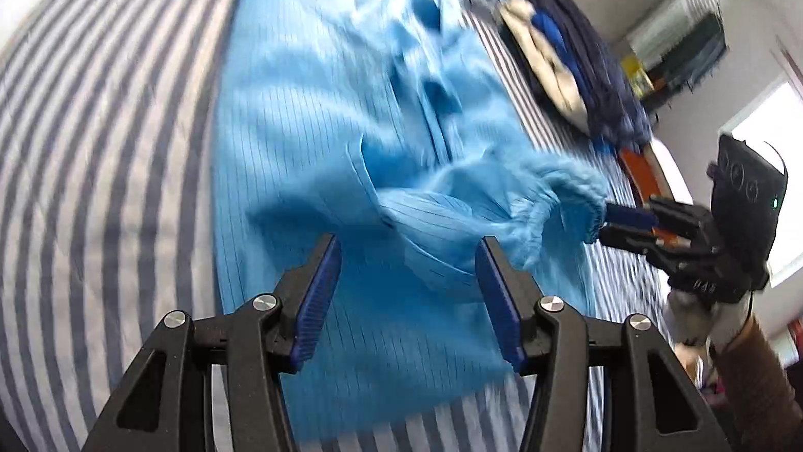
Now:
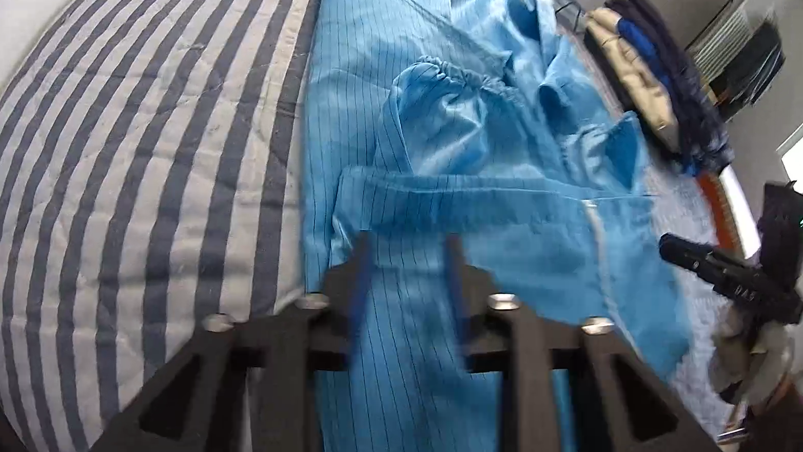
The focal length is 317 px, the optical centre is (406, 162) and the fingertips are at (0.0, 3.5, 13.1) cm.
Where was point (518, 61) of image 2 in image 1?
[411, 56]
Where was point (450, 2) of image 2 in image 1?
[354, 4]
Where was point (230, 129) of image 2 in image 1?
[160, 127]
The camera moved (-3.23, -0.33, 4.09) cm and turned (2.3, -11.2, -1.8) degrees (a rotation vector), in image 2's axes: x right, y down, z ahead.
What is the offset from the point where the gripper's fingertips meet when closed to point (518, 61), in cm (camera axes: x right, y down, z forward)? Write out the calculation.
Same point in image 1: (411, 56)
Lens distortion: too large to triangulate
Estimated depth ≈ 25.7 cm
Right of the camera ≈ 9.9 cm
Down from the camera ≈ -8.9 cm
Offset = (right, down, depth) - fingertips = (9.9, -8.9, 25.7) - (0.0, 3.5, 13.1) = (9.9, -12.4, 12.6) cm
Would closing now pinch that exact spot? no
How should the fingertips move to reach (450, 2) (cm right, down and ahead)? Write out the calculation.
Same point in image 1: (354, 4)
Lens distortion: too large to triangulate
Estimated depth ≈ 28.2 cm
Right of the camera ≈ 4.3 cm
Down from the camera ≈ -15.8 cm
Offset = (right, down, depth) - fingertips = (4.3, -15.8, 28.2) - (0.0, 3.5, 13.1) = (4.3, -19.3, 15.1) cm
Would closing now pinch that exact spot? no
